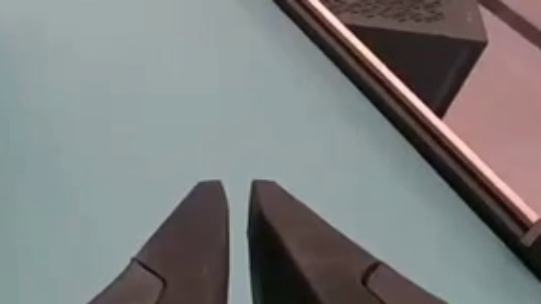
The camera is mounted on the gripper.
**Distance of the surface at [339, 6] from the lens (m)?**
about 1.031 m

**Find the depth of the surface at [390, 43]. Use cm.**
about 104.0 cm

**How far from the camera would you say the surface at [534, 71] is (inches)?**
about 75.8 in

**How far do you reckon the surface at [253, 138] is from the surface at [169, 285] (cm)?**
about 44.1 cm

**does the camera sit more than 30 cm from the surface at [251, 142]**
yes

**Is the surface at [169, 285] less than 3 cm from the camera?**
no

